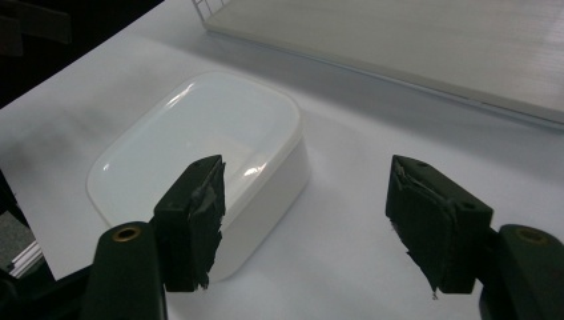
So how far away from us is point column 359, row 215 in this picture in cm? Leave out the unit.

19.6

For the log: distance between point column 331, row 292 and point column 158, row 242 in cm? Leave out the unit.

13.5

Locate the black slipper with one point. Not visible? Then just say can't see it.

can't see it

Any container in view? Reply YES or NO.

YES

